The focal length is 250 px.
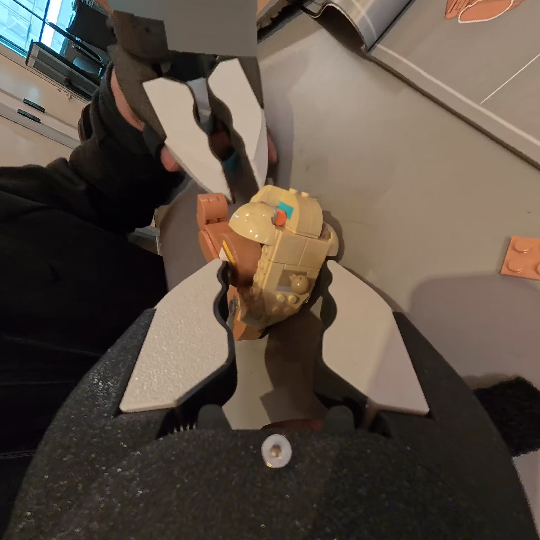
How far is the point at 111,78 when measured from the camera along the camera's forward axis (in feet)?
0.773

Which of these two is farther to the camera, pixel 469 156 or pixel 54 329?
pixel 54 329

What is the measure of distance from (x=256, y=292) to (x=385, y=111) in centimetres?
14.2

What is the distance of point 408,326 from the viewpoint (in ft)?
0.275

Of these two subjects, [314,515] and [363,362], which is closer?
[314,515]

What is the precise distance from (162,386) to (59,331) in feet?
0.741

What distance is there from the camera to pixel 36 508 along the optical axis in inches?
1.73

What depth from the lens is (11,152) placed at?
2217 mm

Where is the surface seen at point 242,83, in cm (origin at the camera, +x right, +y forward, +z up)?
(-1.8, 17.7, 12.8)

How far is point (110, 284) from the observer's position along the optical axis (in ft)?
0.906

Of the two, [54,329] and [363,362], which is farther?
[54,329]

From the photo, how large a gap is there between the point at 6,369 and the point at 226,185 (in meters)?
0.213

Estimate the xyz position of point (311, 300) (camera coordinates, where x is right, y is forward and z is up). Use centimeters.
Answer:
(2.8, 16.5, -2.1)

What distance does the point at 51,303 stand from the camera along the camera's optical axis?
0.755 ft

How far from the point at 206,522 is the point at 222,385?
0.105ft

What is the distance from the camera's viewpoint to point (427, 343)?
77 millimetres

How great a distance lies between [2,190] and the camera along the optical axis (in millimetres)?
280

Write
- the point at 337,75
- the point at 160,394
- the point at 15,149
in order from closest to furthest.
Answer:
the point at 160,394
the point at 337,75
the point at 15,149

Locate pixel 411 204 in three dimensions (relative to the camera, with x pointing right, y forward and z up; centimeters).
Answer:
(7.7, 13.5, 3.5)

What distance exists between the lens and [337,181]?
0.173 meters

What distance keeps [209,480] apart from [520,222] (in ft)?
0.466

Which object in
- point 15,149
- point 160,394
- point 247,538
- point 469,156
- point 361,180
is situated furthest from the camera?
point 15,149

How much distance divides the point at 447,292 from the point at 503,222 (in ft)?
0.122
